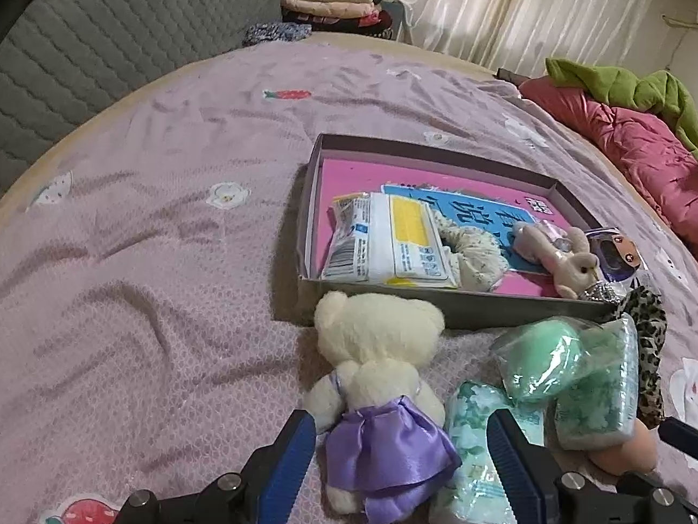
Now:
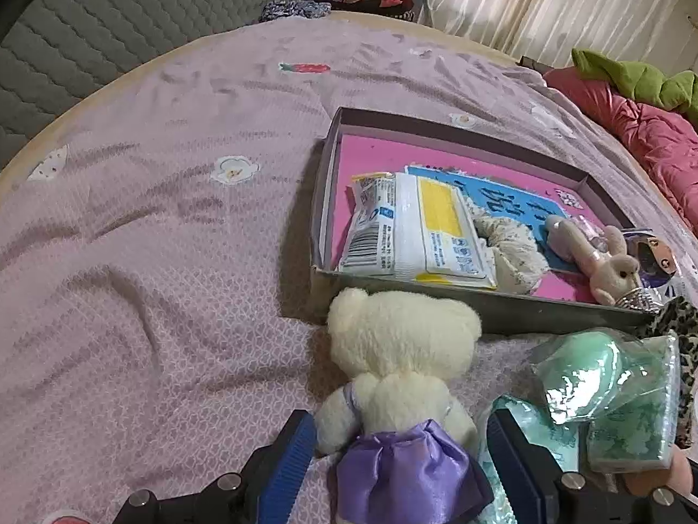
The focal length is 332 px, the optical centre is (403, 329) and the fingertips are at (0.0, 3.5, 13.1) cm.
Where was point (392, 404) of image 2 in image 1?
[371, 384]
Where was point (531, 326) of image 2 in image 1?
[497, 321]
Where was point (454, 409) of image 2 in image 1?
[423, 389]
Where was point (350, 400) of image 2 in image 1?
[336, 383]
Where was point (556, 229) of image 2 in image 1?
[520, 234]
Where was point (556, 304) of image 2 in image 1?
[517, 300]
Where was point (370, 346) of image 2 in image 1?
[351, 338]
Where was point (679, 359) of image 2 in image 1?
[637, 340]
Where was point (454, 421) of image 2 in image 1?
[424, 399]
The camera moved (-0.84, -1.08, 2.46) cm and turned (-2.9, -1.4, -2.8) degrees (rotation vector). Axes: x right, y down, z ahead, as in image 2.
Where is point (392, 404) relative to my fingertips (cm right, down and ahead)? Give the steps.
Match in image 1: (371, 384)
Lens distortion: small
Without the rotation = (371, 384) rotated by (2.9, 1.4, 2.8) degrees = (377, 365)
Disparity in y = 365 − 404 = -39 px
Pixels from centre = 365 − 329 = 36 px
Depth = (focal length × move down − pixels from centre × move ahead) / disparity = (332 × (-1.08) − 36 × 2.46) / (-39) = (-358.56 − 88.56) / (-39) = -447.12 / (-39) = 11.5 cm
Right of the camera = (x − centre x) × depth / focal length = (392 − 403) × 11.5 / 332 = -0.4 cm
Down from the camera = (y − centre y) × depth / focal length = (404 − 329) × 11.5 / 332 = 2.6 cm
From the fingertips = (right, down, depth) − fingertips = (-0.4, 2.6, 11.5) − (0.0, 3.5, 13.1) = (-0.4, -0.9, -1.6) cm
Would closing now pinch that exact spot? maybe
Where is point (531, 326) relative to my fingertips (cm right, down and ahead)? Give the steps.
Match in image 1: (497, 321)
Lens distortion: too large to triangulate
Depth ≈ 17.4 cm
Right of the camera ≈ 7.1 cm
Down from the camera ≈ -0.1 cm
From the fingertips = (right, down, depth) − fingertips = (7.1, -0.1, 17.4) − (0.0, 3.5, 13.1) = (7.1, -3.6, 4.3) cm
Would closing now pinch that exact spot? no
